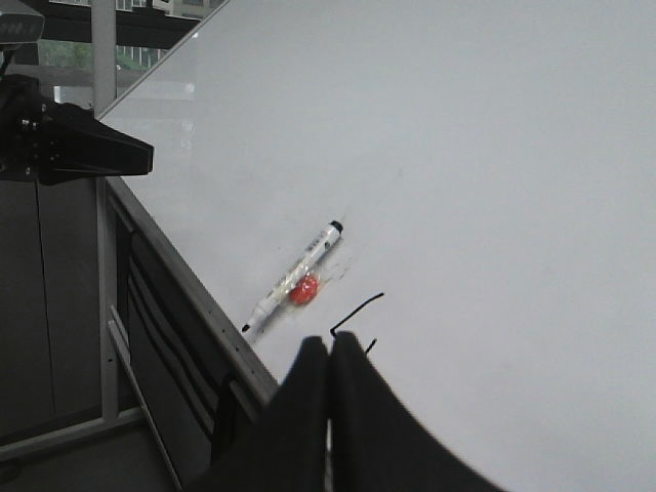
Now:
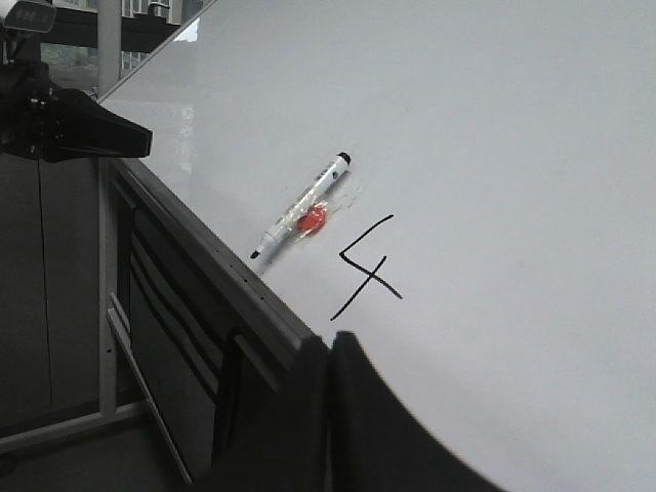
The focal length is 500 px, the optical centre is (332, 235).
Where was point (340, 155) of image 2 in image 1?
[332, 224]
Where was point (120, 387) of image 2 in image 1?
[122, 393]
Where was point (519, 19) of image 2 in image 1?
[514, 85]
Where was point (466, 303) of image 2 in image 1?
[452, 405]
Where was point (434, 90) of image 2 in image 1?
[427, 156]
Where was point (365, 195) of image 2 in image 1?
[356, 266]
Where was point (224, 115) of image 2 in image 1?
[220, 154]
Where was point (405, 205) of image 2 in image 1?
[395, 284]
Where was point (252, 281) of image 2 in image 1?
[244, 350]
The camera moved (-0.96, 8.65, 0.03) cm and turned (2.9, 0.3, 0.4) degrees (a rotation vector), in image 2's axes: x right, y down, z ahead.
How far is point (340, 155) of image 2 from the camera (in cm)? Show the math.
In image 1: (332, 224)
Lens distortion: small
Corrected for the turn = (332, 224) rotated by (-2.9, -0.3, -0.4) degrees = (329, 249)
Disparity in y = 249 − 155 = 94 px
Pixels from centre = 249 − 235 = 14 px
Depth = (focal length × move down − pixels from centre × move ahead) / disparity = (500 × 8.65 − 14 × 0.03) / 94 = (4325 − 0.42) / 94 = 4324.58 / 94 = 46.0 cm
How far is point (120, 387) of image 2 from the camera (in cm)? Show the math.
In image 1: (122, 393)
Lens distortion: small
Corrected for the turn = (122, 393) rotated by (-2.9, -0.3, -0.4) degrees = (116, 423)
Disparity in y = 423 − 387 = 36 px
Pixels from centre = 423 − 235 = 188 px
Depth = (focal length × move down − pixels from centre × move ahead) / disparity = (500 × 8.65 − 188 × 0.03) / 36 = (4325 − 5.64) / 36 = 4319.36 / 36 = 120.0 cm
